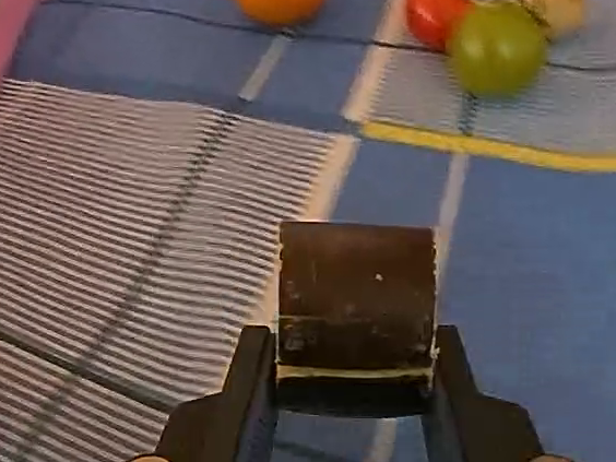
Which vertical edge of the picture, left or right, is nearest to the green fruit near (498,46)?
right
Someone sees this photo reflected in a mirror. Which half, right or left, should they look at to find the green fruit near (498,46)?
left
